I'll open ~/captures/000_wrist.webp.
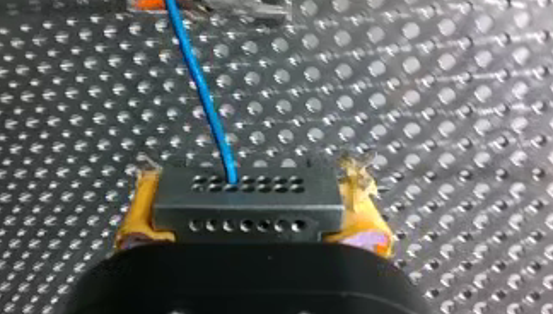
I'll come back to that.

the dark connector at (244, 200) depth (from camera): 0.12 metres
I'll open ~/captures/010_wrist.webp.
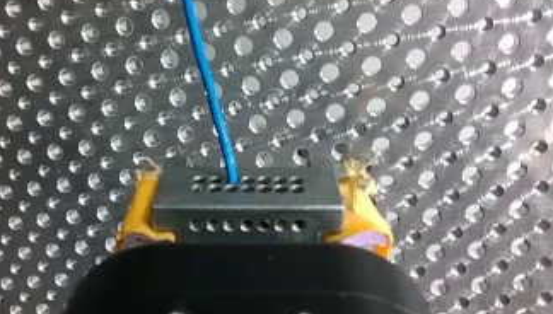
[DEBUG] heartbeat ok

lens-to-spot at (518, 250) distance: 0.26 metres
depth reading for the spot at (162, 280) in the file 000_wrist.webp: 0.08 metres
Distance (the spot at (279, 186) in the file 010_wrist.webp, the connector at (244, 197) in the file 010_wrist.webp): 0.01 metres
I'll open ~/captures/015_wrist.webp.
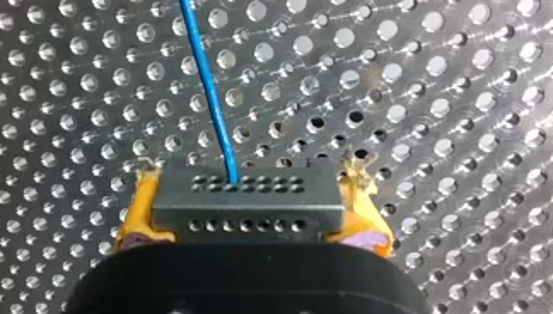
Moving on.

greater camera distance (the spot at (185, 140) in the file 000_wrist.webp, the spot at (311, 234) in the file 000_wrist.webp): the spot at (185, 140) in the file 000_wrist.webp
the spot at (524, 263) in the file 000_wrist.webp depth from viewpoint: 0.33 metres
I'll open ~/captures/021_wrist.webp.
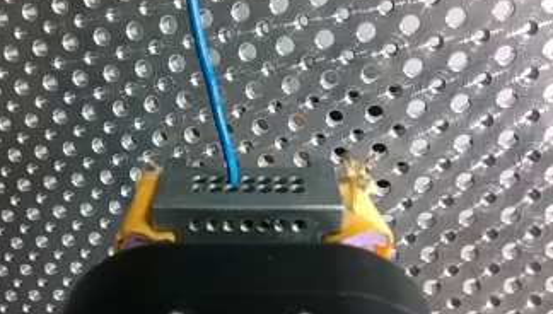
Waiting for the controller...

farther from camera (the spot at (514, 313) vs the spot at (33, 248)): the spot at (33, 248)
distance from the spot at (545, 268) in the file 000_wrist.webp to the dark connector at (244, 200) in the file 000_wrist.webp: 0.28 metres
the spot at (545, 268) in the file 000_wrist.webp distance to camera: 0.33 metres
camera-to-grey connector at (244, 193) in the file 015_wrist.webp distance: 0.12 metres
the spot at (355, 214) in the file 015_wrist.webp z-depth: 0.12 metres
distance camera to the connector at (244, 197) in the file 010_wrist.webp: 0.12 metres
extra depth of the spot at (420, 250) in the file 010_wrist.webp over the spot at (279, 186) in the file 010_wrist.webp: 0.15 metres
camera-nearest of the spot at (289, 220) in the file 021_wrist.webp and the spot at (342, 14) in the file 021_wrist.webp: the spot at (289, 220) in the file 021_wrist.webp
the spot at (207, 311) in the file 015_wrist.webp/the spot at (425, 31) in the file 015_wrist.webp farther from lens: the spot at (425, 31) in the file 015_wrist.webp
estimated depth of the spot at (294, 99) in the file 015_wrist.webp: 0.26 metres
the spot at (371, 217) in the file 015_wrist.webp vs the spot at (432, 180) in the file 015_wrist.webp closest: the spot at (371, 217) in the file 015_wrist.webp
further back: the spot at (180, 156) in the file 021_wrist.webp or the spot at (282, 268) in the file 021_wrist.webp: the spot at (180, 156) in the file 021_wrist.webp
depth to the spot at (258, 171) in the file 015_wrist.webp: 0.13 metres
